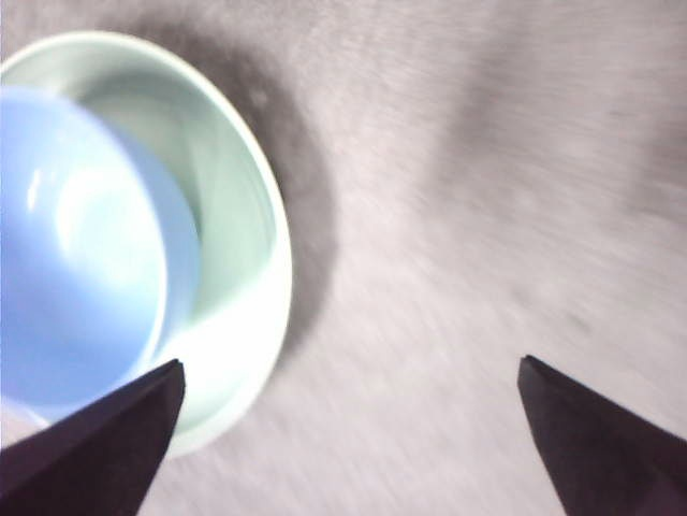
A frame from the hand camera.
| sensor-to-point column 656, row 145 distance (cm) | 17.9 |
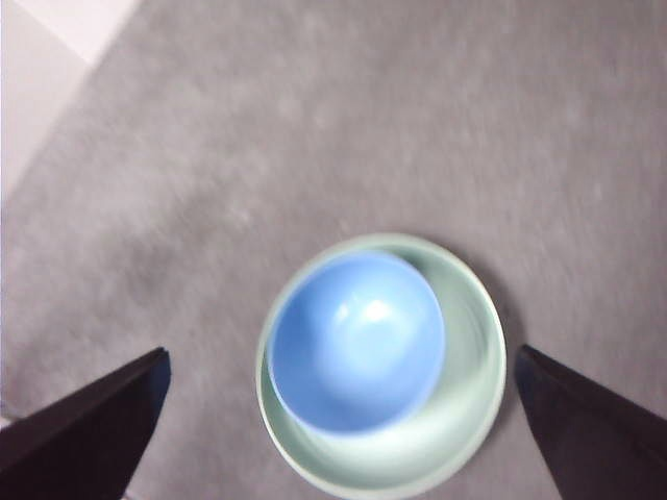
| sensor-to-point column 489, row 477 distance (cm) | 31.9 |
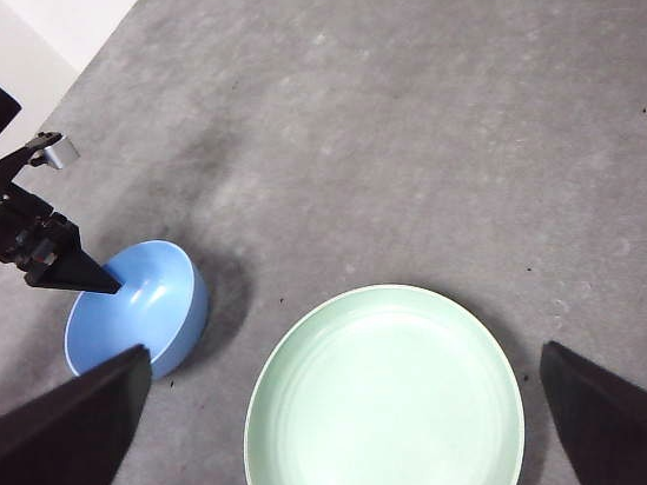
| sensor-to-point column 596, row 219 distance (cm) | 39.1 |
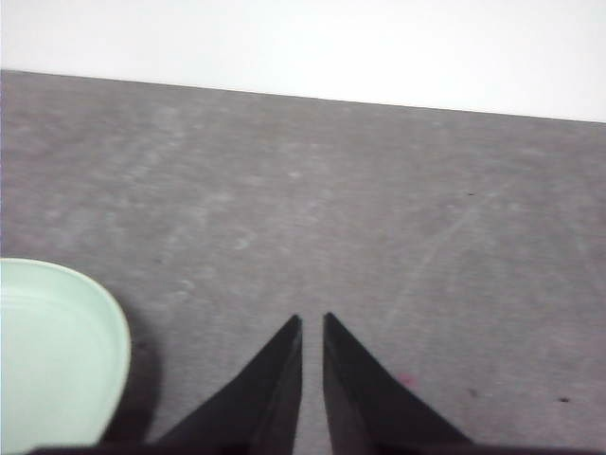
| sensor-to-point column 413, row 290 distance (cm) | 31.8 |
